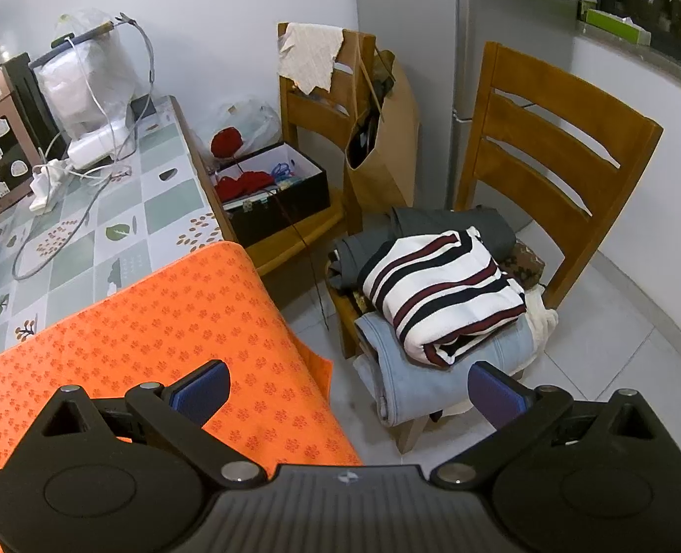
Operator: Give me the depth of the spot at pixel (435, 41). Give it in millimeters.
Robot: 823 millimeters
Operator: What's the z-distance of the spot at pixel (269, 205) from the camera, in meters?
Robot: 0.901 meters
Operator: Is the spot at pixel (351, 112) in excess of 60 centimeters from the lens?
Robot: yes
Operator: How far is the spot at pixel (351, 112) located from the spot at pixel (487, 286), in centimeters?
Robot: 54.0 centimeters
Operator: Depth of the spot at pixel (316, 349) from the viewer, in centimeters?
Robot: 119.8 centimeters
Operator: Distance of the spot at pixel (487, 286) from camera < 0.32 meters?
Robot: no
